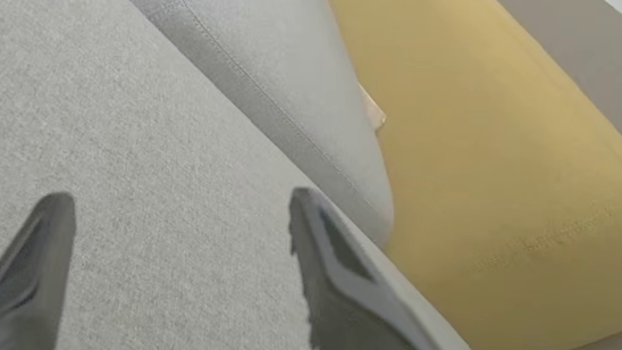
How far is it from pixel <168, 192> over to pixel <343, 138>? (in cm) 57.0 cm
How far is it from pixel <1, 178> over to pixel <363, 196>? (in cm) 69.3 cm
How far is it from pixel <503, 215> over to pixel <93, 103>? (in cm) 75.5 cm
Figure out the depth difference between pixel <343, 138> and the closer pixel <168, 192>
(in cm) 55.3 cm
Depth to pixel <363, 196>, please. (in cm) 86.5 cm
